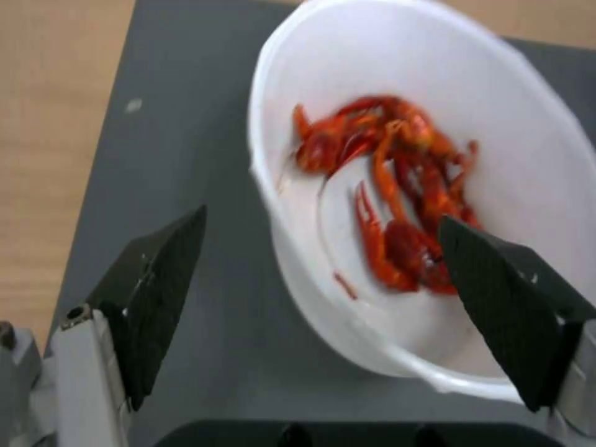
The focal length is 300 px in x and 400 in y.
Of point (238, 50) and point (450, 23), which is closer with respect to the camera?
point (450, 23)

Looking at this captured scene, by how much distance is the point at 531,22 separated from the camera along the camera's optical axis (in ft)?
1.647

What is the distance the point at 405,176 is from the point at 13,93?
0.369 meters

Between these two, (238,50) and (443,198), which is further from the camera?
(238,50)

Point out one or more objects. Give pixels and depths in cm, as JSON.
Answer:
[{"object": "dark grey mat", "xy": [193, 185], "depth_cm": 27.3}, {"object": "red shellfish shells", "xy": [397, 185], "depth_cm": 27.9}, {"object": "bowl", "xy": [540, 142], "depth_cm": 22.8}]

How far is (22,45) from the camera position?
0.304 metres

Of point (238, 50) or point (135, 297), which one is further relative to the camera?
point (238, 50)

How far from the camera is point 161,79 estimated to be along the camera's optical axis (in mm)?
315

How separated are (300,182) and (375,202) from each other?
68 mm

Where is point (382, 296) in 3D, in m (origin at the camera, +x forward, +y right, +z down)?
(0.244, 0.069, 0.044)

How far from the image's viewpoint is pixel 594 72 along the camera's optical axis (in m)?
0.467

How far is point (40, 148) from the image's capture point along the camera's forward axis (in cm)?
26.4

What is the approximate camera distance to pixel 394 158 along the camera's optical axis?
0.283 m

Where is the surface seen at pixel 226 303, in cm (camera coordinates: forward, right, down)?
(23.8, -5.5, 4.7)

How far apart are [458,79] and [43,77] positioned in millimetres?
391

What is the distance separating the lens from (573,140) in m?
0.213

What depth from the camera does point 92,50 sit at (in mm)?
318

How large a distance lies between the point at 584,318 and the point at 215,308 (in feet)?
0.699
